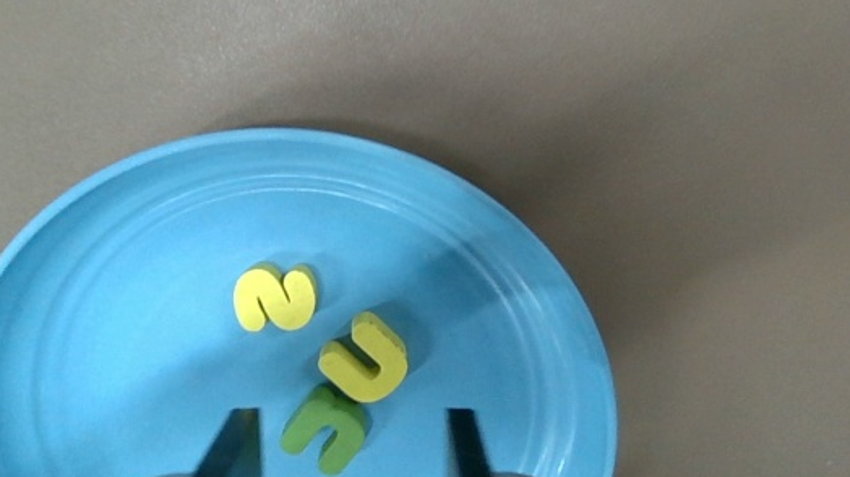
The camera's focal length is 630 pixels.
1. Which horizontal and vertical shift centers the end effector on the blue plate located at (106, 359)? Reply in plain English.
I'd say 0.08 m to the left and 0.01 m up.
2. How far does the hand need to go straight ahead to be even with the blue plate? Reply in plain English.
0.04 m along the approach axis.
